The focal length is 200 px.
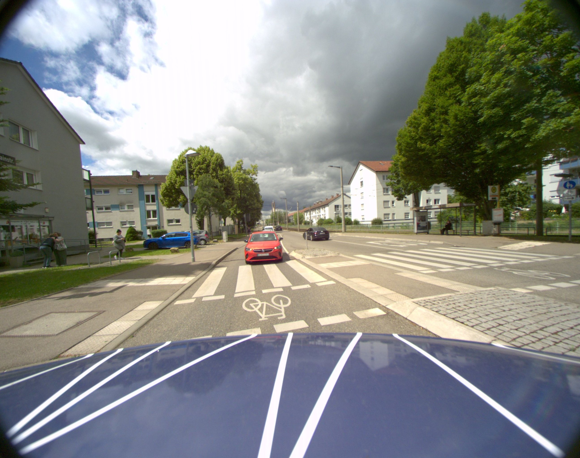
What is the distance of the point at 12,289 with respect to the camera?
629cm

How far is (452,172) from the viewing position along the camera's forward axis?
47.7 feet

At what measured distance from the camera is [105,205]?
32940mm

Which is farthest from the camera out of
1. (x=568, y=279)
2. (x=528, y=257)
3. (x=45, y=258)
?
(x=45, y=258)

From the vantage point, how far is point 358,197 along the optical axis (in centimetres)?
5109

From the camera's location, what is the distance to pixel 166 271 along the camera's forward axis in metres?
8.39

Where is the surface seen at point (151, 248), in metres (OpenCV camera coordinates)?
(-11.34, 1.36, 16.56)

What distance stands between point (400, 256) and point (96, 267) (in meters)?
15.0

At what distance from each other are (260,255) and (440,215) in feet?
140

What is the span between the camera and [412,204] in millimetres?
43504

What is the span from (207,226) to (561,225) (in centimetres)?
4245

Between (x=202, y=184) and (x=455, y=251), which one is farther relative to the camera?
(x=202, y=184)

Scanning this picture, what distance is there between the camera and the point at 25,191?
290 inches

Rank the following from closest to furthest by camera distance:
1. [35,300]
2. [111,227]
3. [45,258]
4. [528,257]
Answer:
[35,300] < [528,257] < [45,258] < [111,227]

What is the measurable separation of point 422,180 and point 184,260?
18.4 meters

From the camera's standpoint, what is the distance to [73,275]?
8.04 m

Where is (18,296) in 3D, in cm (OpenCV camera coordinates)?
(-722, 172, 540)

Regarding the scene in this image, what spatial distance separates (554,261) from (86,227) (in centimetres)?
3020

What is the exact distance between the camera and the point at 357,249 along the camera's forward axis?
42.1 feet

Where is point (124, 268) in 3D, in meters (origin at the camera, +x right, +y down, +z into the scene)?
(-7.46, 1.65, 9.12)

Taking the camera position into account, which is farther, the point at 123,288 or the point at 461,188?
the point at 461,188

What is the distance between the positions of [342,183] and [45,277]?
90.9 feet

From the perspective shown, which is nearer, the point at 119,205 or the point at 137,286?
the point at 137,286
